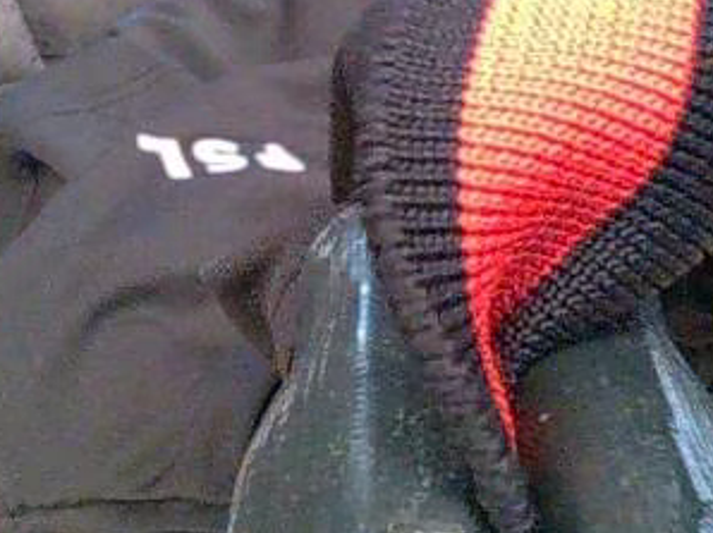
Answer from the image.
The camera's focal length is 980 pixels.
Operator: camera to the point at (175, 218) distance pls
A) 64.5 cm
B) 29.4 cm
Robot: B) 29.4 cm
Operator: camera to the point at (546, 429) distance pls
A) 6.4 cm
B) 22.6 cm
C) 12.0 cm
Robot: A) 6.4 cm
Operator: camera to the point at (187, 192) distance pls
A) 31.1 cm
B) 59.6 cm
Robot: A) 31.1 cm
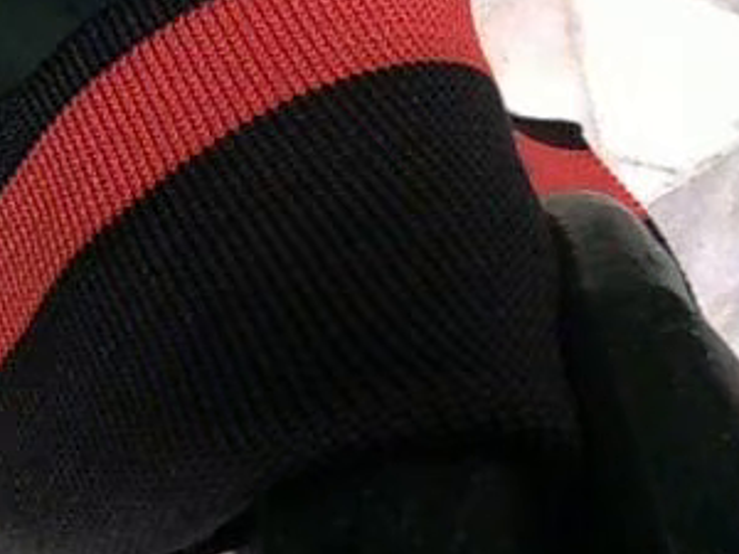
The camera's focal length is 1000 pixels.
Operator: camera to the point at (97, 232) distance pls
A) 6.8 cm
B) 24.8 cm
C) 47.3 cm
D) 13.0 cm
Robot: A) 6.8 cm
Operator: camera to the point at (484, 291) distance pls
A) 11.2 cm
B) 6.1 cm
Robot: B) 6.1 cm
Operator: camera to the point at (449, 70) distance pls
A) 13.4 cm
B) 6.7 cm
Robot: B) 6.7 cm
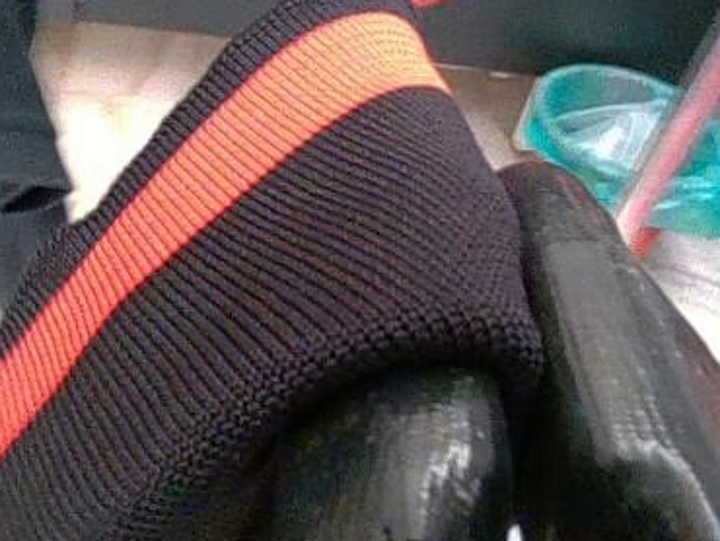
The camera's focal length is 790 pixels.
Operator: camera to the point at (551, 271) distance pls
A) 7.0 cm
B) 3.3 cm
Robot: A) 7.0 cm
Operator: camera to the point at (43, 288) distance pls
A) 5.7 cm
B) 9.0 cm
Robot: B) 9.0 cm
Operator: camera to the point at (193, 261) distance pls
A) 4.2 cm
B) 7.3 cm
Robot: B) 7.3 cm
